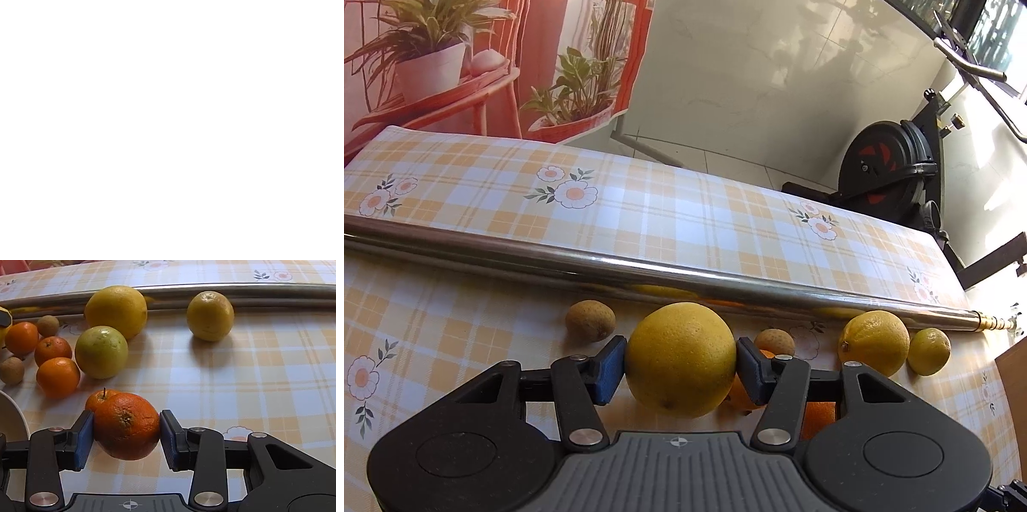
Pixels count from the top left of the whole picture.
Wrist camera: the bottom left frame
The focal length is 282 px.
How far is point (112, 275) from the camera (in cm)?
41.8
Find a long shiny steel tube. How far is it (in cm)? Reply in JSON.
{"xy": [252, 296], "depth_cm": 27.8}
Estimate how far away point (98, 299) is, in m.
0.273
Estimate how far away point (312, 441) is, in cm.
16.7
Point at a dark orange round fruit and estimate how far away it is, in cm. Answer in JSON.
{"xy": [126, 425], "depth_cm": 12.3}
